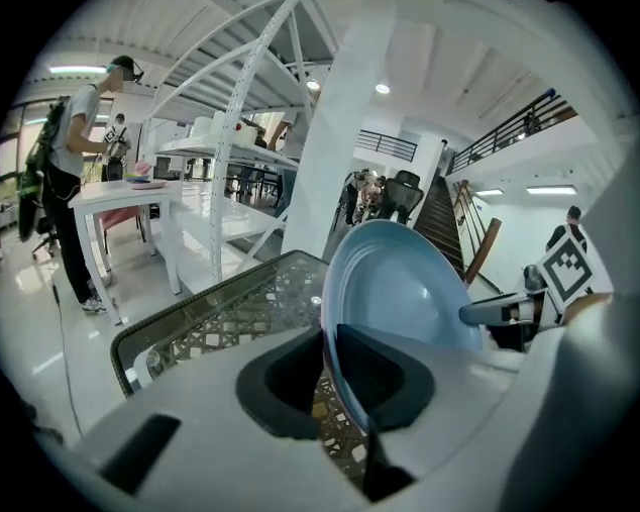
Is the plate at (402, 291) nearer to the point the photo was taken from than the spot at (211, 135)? yes
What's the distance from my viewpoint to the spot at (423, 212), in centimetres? ~215.9 cm
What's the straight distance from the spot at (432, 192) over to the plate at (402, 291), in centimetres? ~277.3 cm
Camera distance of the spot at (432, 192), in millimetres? ~2023 mm
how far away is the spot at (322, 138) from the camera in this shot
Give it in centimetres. ~68.0 cm
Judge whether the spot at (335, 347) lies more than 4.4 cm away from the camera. yes
